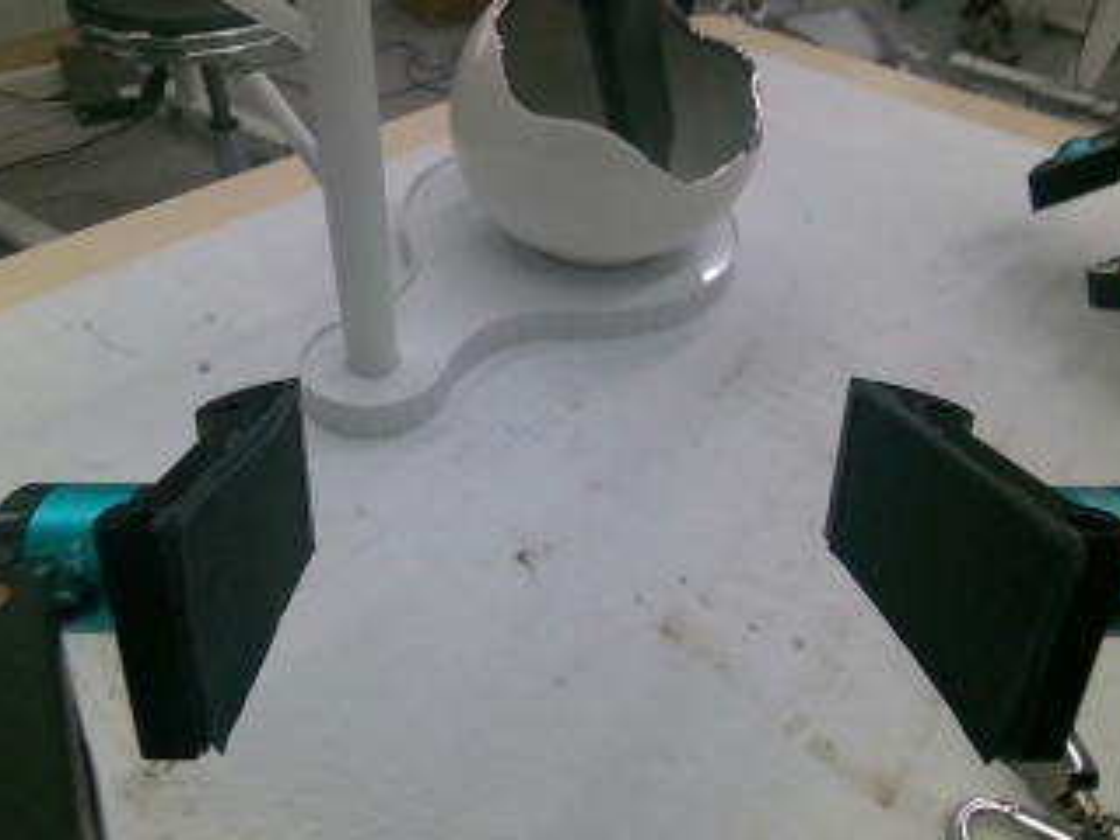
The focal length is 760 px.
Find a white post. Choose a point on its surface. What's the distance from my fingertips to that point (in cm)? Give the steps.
Where the fingertips would meet: pixel (569, 470), depth ≈ 11.4 cm
White post: pixel (341, 61), depth ≈ 21.0 cm
Forward = object depth − fingertip depth = 21.0 − 11.4 = 9.6 cm
Right of the fingertips ≈ -5.5 cm
Down from the fingertips ≈ -10.7 cm
Distance = √(forward² + right² + down²) = √(9.6² + (-5.5)² + (-10.7)²) = 15.4 cm
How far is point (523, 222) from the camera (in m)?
0.316
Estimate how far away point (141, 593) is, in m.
0.069
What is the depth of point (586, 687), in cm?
21.8
